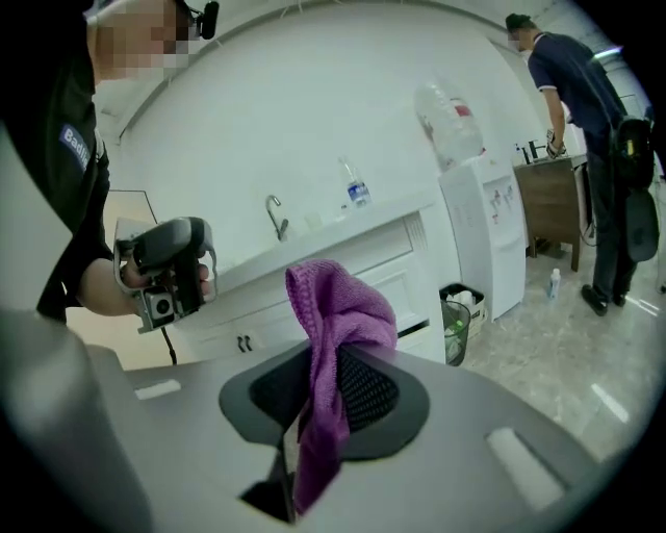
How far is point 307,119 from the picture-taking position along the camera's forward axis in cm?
67.9

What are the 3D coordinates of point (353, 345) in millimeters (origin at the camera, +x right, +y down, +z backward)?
(14, 51, -92)

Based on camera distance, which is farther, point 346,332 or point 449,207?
point 449,207

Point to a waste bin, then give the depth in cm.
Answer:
[458,318], 58.2 cm

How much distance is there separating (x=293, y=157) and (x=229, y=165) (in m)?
0.405

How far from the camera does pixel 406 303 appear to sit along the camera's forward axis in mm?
429

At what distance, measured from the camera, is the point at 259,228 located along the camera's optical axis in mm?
826

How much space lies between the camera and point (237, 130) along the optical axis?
0.694 metres

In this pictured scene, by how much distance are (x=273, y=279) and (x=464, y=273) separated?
104.3cm

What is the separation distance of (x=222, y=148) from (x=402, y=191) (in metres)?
1.097

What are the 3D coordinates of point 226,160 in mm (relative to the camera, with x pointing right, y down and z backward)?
(-628, -617, -741)

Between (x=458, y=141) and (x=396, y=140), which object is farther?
(x=396, y=140)

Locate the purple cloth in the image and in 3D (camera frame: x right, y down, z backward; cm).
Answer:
[338,303], at (0.5, 2.6, -9.9)

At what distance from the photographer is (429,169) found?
718 mm

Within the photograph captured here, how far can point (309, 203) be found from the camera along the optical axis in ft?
2.583

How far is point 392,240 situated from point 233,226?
867mm

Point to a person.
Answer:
[588, 116]

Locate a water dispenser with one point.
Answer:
(484, 234)

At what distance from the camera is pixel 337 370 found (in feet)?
0.299

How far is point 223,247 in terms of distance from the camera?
2.812 ft

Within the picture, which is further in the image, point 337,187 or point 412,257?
point 337,187
